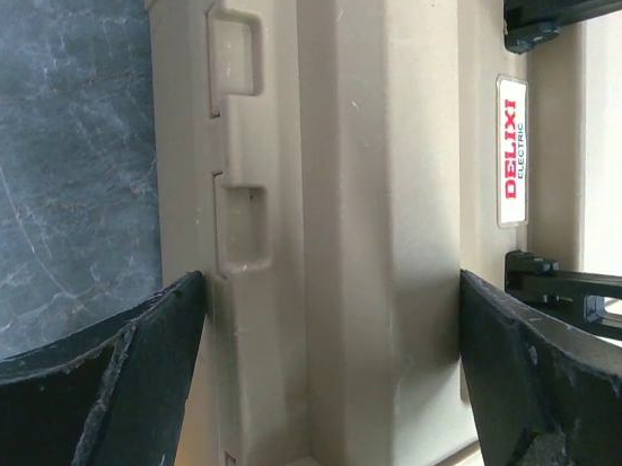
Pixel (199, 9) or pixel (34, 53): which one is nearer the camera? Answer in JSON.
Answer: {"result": "pixel (199, 9)"}
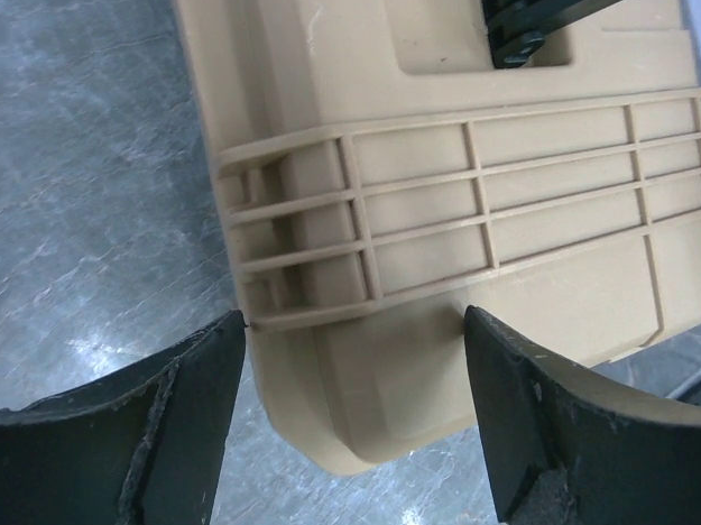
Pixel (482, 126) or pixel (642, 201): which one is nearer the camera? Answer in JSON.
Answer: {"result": "pixel (482, 126)"}
